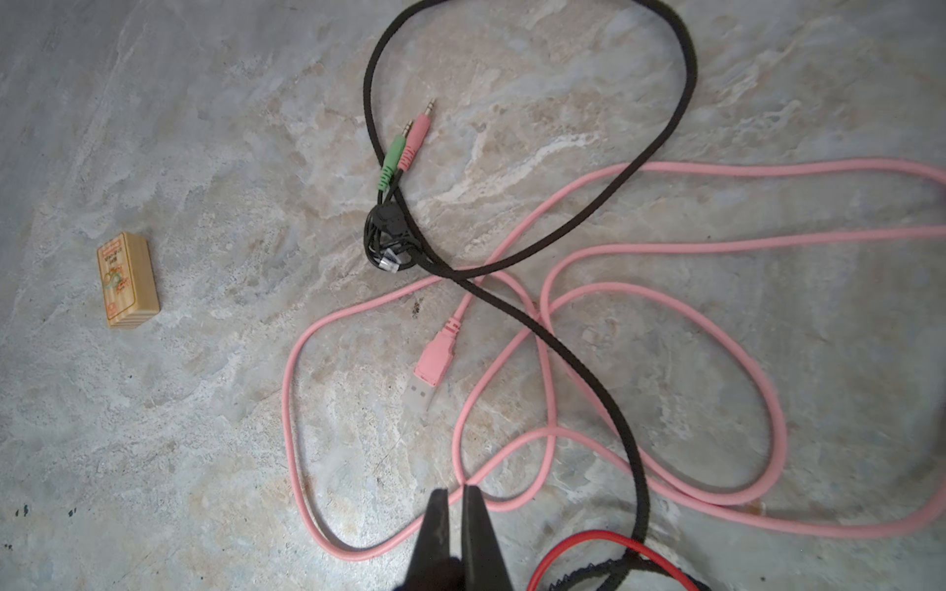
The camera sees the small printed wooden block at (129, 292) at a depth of 22.9cm.
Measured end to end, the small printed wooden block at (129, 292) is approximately 6.3cm.
